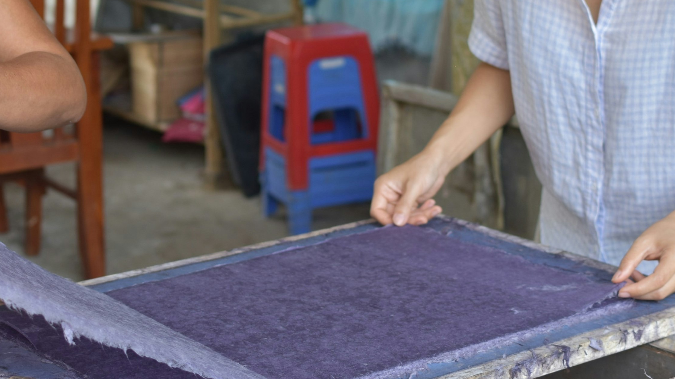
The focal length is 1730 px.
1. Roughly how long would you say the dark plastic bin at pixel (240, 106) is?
I'd put the dark plastic bin at pixel (240, 106) at 0.43 m.
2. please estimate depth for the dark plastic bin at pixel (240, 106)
4.69 m or so.
